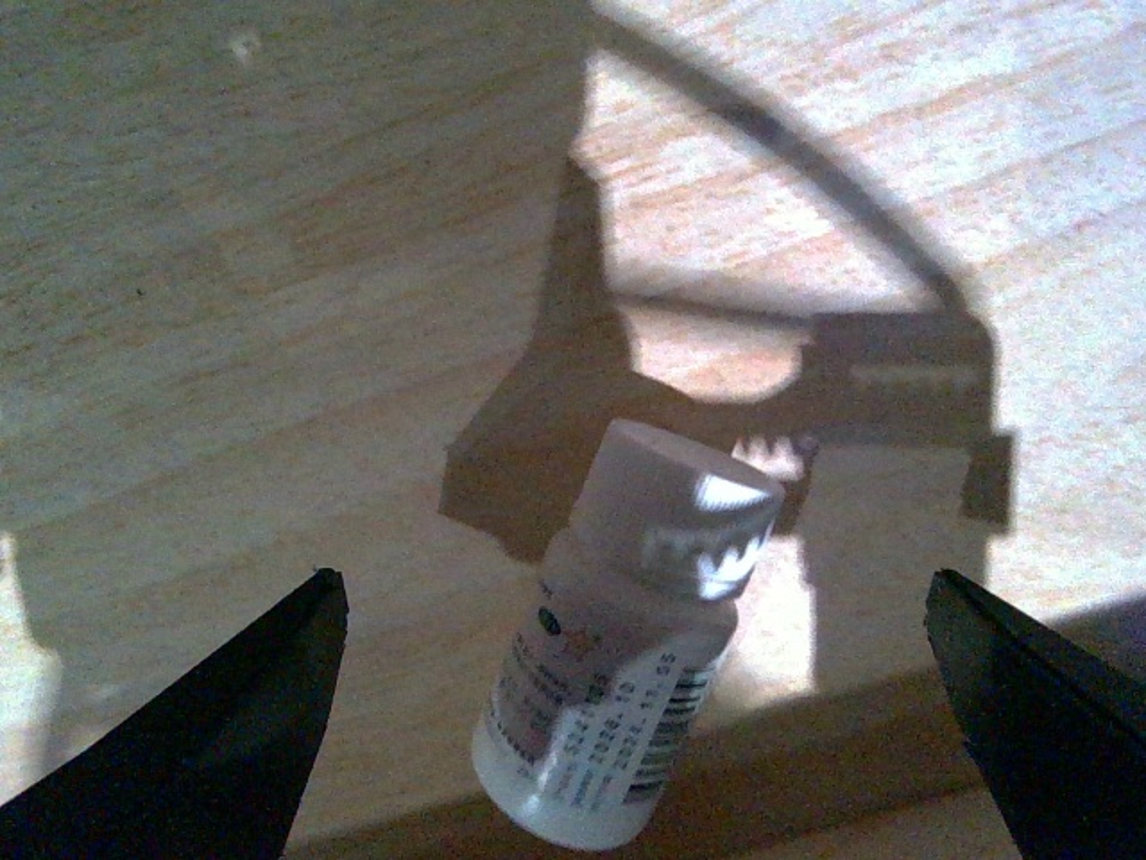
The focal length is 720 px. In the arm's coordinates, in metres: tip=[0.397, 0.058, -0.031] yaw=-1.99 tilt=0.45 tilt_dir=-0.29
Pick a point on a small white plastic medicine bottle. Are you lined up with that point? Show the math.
Small white plastic medicine bottle: at (618, 681)
Spot straight below the gripper: (629, 598)
Gap right in the picture: about -0.001 m
Gap up in the picture: about -0.007 m
Picture right, in the arm's axes = (cos(yaw), sin(yaw)) = (cos(-1.99), sin(-1.99)) = (-0.407, -0.913)
Picture up, in the arm's axes = (-sin(yaw), cos(yaw)) = (0.913, -0.407)
Move = gap right * picture right + gap up * picture up = -0.001 * (-0.407, -0.913) + (-0.007) * (0.913, -0.407) = (-0.006, 0.004) m
Goal = tip + move = (0.397, 0.058) + (-0.006, 0.004) = (0.391, 0.062) m
Length of the move = sqrt((-0.006)^2 + 0.004^2) = 0.007 m
Lined up (within 0.02 m)? 0.007 < 0.02, so yes
